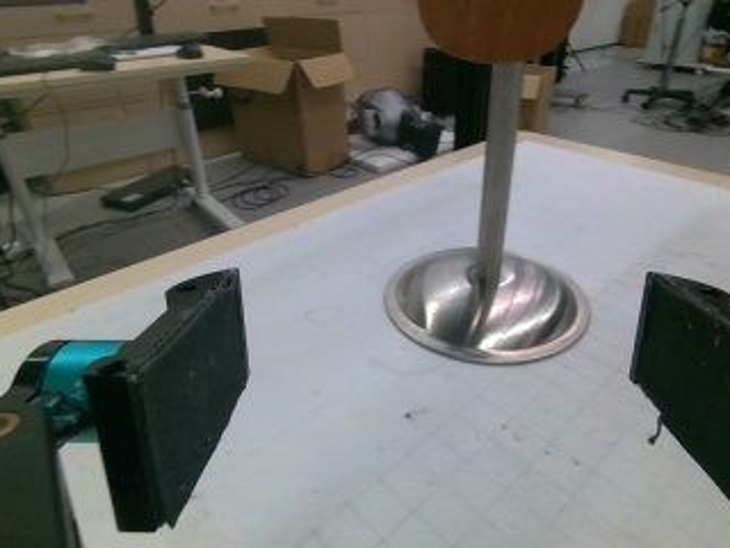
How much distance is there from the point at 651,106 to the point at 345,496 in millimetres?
4124

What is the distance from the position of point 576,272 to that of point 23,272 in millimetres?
1831

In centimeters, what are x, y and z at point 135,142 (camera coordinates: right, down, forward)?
(-83.3, -47.9, 183.1)

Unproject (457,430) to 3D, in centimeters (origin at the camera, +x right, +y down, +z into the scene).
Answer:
(4.9, 8.2, 25.9)

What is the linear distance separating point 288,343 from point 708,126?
368.7 cm

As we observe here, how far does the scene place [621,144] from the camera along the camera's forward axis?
277.6 centimetres

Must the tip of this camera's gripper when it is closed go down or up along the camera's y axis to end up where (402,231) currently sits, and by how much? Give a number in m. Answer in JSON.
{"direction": "up", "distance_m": 0.046}

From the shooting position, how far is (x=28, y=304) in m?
0.380

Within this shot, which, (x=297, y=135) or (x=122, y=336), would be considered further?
(x=297, y=135)

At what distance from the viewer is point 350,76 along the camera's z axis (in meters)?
2.246

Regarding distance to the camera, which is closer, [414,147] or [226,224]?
[226,224]

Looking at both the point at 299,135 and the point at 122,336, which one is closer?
the point at 122,336

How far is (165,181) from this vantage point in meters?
2.261

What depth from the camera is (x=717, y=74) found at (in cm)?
442.9

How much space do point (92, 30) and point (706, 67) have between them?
5.114 m

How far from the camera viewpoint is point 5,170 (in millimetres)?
1594

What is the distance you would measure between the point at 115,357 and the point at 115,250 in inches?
76.57

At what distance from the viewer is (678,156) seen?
259.1cm

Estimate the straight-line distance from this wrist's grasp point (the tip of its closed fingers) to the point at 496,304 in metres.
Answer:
0.242

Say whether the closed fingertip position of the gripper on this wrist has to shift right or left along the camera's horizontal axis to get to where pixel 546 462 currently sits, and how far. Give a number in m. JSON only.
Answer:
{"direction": "right", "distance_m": 0.073}

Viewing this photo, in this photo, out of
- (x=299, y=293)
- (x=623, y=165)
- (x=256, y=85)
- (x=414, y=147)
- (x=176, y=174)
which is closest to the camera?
(x=299, y=293)

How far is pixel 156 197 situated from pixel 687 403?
7.613 feet

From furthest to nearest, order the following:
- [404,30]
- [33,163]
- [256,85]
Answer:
[404,30] → [256,85] → [33,163]

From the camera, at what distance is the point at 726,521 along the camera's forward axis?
0.681 feet

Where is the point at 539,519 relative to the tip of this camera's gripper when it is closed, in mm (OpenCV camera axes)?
(61, 102, 102)

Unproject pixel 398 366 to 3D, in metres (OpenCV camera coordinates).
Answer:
(0.021, 0.057, 0.304)

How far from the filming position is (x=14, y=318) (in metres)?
0.365
